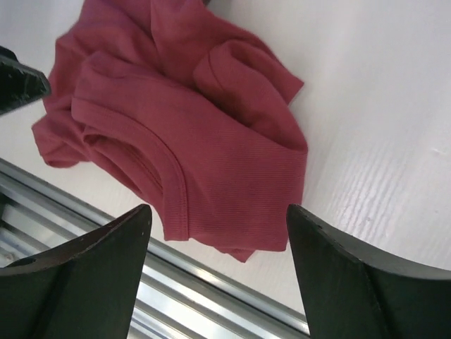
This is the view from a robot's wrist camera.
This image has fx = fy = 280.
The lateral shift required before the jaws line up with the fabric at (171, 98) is 40 mm left.
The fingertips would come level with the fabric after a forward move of 111 mm.
